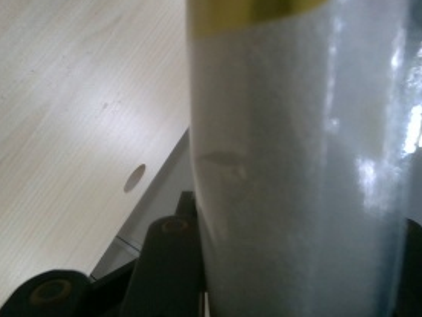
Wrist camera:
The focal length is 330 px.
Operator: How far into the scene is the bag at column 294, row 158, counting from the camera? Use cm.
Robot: 5.7 centimetres
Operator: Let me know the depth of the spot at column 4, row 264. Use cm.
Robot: 30.8 centimetres
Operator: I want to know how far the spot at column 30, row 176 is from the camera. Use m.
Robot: 0.280 metres
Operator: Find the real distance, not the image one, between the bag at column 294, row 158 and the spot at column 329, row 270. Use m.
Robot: 0.022 metres
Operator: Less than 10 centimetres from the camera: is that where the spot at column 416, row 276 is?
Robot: Yes
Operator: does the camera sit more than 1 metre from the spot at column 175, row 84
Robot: No
